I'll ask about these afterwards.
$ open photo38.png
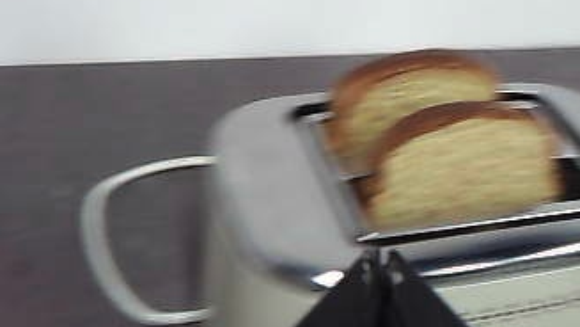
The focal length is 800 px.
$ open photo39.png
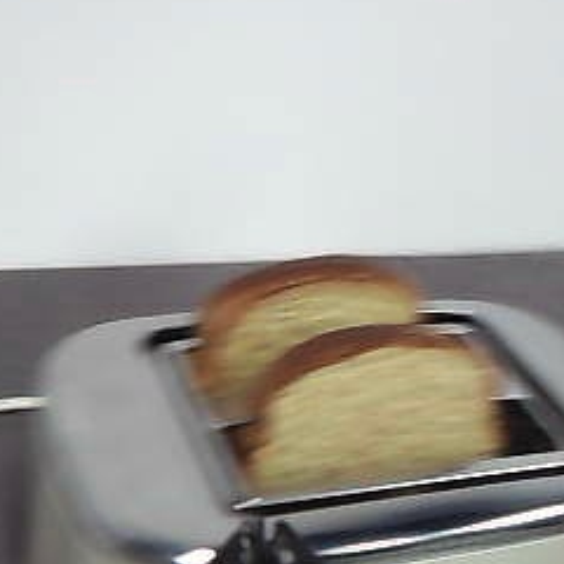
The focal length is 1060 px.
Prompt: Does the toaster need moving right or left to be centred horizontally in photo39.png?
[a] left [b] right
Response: a

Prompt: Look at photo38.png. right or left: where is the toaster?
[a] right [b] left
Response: a

